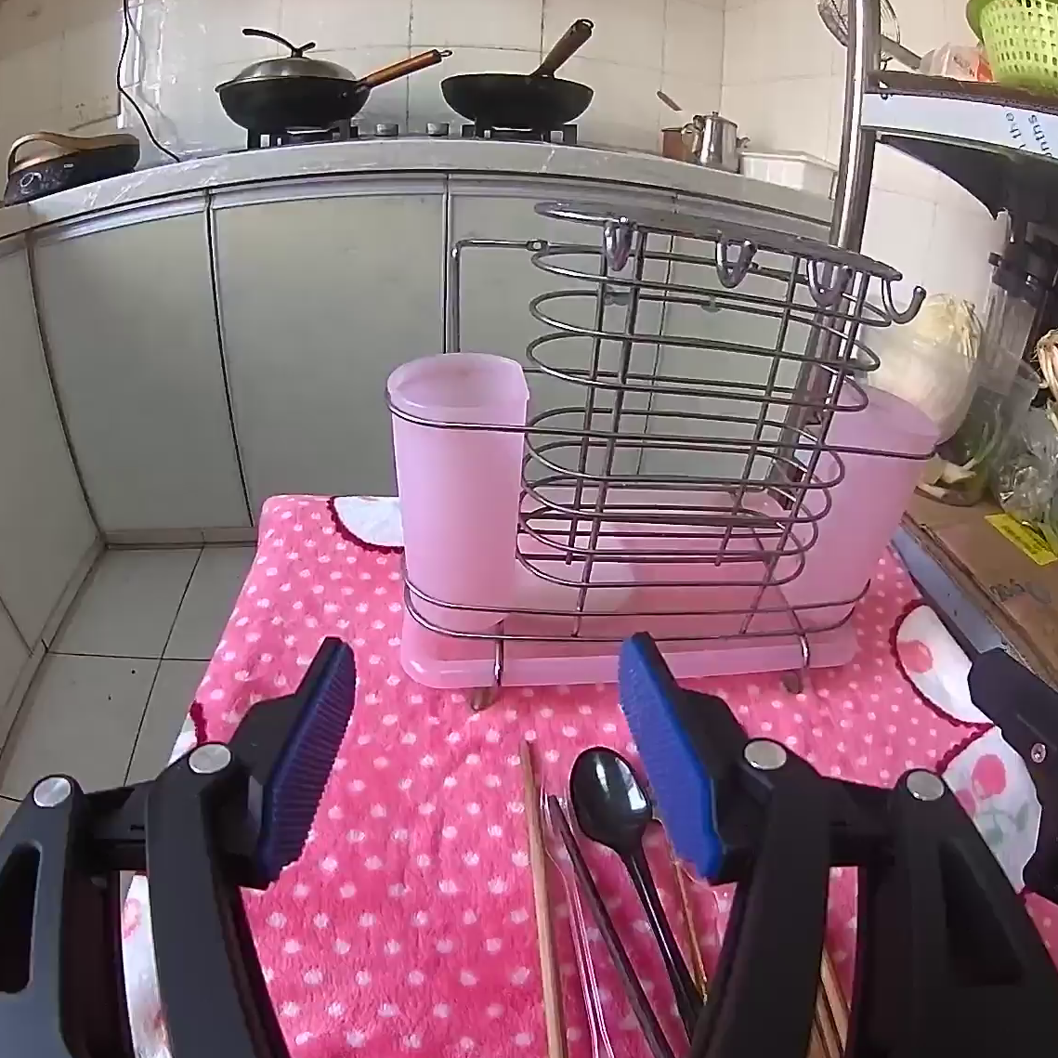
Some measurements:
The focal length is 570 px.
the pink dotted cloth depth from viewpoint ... 7 in.
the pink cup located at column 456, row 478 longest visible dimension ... 5 in.
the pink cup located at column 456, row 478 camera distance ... 9 in.
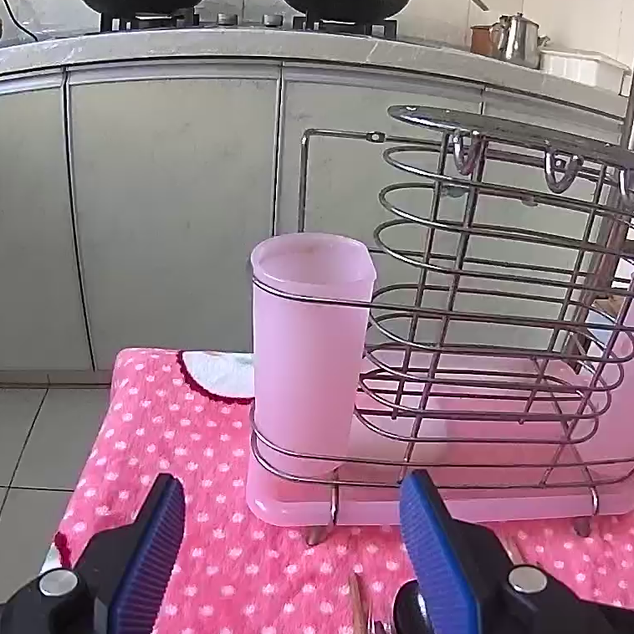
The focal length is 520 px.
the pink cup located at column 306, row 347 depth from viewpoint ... 10 in.
